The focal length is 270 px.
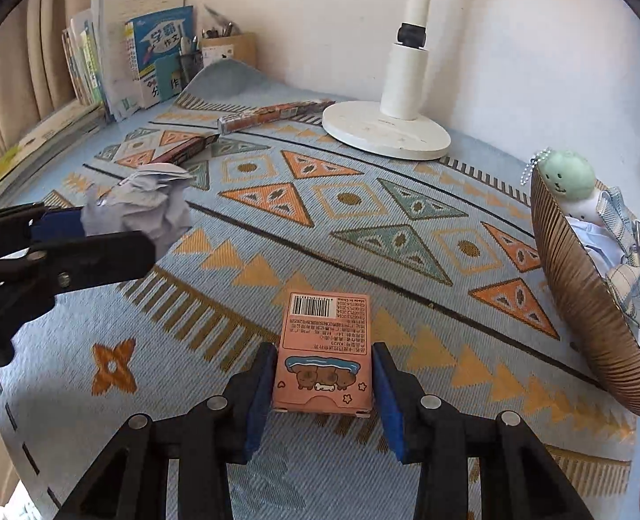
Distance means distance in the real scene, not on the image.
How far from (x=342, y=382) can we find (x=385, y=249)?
9.9cm

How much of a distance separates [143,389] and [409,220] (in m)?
0.206

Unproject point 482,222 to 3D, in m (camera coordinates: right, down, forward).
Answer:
(0.141, -0.035, 0.207)

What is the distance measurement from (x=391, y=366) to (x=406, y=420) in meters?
0.028

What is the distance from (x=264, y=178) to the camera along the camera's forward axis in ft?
0.732

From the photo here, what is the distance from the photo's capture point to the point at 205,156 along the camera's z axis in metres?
0.252

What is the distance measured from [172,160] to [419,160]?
24.8cm

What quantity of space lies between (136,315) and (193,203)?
102 mm

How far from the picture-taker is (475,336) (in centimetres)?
13.7

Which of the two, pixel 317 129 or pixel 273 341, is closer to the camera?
pixel 273 341

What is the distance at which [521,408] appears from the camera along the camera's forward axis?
0.349ft

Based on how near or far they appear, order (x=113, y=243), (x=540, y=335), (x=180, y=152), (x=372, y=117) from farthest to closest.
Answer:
(x=372, y=117) > (x=180, y=152) > (x=540, y=335) > (x=113, y=243)

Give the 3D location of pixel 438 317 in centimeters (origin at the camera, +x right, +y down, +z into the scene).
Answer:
(6.8, 3.2, 14.5)

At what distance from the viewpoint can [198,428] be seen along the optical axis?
0.193ft

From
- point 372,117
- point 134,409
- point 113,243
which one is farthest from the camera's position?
point 372,117

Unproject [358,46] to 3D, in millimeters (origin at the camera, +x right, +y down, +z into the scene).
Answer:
(57, -325, 318)

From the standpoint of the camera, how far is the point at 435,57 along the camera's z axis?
0.279m

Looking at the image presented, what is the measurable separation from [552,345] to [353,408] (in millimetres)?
152

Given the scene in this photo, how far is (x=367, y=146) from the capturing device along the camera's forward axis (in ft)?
0.833

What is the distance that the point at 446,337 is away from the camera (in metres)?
0.136

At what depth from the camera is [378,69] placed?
0.332m

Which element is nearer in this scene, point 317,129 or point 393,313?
point 393,313

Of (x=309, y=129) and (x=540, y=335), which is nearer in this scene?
(x=540, y=335)
